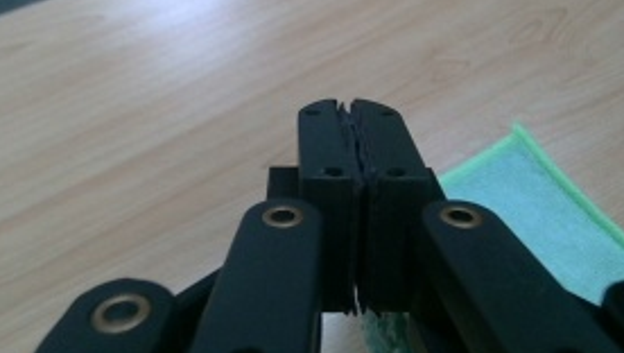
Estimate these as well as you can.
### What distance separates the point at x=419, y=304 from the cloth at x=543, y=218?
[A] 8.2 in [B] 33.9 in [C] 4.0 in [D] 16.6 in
[A]

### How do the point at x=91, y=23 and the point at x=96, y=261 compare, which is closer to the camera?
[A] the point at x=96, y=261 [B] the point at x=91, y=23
[A]

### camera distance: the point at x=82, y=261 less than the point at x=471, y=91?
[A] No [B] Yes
[B]

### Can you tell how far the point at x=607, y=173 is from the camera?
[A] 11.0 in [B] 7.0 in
[A]

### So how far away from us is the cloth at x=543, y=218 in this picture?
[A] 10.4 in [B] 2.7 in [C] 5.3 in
[A]

